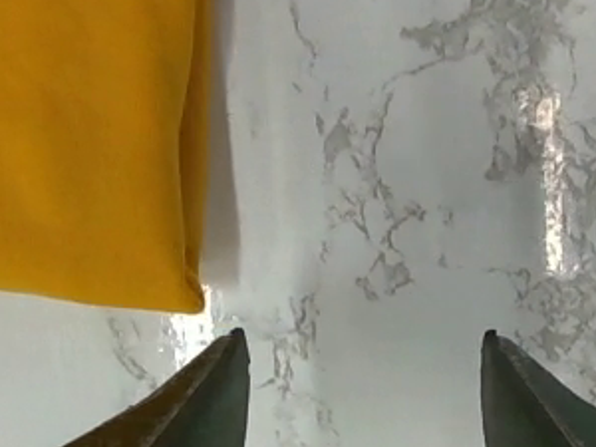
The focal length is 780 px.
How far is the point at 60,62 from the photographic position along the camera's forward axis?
16.6cm

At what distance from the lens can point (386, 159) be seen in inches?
6.58

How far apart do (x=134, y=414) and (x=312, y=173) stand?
0.08 meters

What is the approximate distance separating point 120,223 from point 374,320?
0.196 feet

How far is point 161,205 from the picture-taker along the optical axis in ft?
0.56

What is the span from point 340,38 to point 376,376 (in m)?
0.07

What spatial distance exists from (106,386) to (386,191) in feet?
0.27

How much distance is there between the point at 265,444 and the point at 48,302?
6.0 centimetres

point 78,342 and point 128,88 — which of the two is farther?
point 78,342

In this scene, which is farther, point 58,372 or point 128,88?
point 58,372

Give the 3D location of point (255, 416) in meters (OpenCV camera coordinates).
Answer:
(-0.010, 0.045, 0.183)

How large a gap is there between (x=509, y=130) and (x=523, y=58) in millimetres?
15

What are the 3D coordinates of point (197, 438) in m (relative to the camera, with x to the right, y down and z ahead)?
(-0.014, 0.030, 0.108)

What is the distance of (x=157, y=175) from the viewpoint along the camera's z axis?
0.17 metres

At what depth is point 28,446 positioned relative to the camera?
0.19 metres

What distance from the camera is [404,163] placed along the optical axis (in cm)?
16.7

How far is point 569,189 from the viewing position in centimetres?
16.2

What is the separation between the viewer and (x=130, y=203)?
0.17m

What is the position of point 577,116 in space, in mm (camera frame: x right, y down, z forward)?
(59, -23, 159)

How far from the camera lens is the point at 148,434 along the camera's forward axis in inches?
3.88
